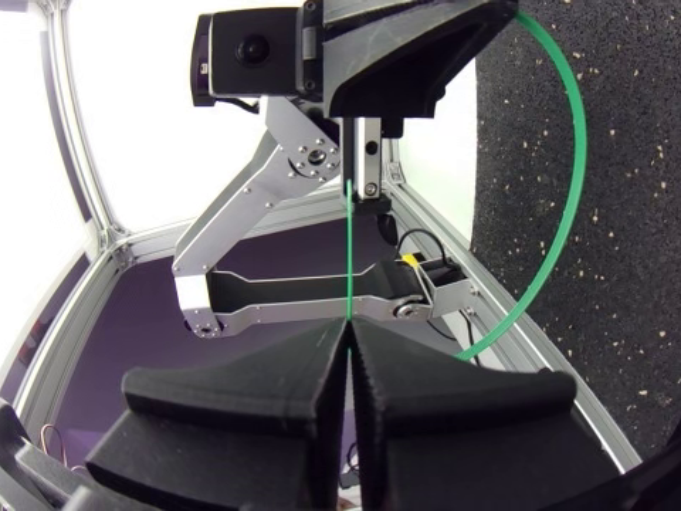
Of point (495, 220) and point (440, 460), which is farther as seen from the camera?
point (495, 220)

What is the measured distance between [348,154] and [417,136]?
0.500 metres

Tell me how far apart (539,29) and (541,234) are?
0.286 m

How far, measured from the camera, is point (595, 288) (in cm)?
22.3

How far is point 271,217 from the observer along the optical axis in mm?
754

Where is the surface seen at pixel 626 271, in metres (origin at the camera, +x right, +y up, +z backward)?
(0.228, -0.017, -0.183)

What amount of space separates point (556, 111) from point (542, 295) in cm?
19.8

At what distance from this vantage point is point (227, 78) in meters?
0.129

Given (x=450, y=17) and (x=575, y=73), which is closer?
(x=450, y=17)

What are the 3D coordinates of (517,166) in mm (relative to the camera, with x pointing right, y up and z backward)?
(192, 95, -304)

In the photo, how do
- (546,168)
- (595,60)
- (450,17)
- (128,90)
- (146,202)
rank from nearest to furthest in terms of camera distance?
(450,17), (595,60), (546,168), (128,90), (146,202)

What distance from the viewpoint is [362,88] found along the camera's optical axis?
11.2 cm

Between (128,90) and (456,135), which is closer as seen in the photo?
(456,135)

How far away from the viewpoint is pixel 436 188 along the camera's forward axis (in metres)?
0.572

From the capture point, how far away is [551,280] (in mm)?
288

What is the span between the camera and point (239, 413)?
37 mm

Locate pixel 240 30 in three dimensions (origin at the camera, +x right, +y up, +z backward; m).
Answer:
(-0.049, 0.105, -0.120)

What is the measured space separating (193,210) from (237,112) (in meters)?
0.267

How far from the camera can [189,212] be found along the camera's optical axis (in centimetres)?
74.5

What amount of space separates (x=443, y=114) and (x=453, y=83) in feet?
0.222

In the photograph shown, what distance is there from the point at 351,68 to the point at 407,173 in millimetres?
641

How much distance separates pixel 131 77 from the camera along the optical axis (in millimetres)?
538

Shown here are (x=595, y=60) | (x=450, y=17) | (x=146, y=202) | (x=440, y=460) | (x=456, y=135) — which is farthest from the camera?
(x=146, y=202)
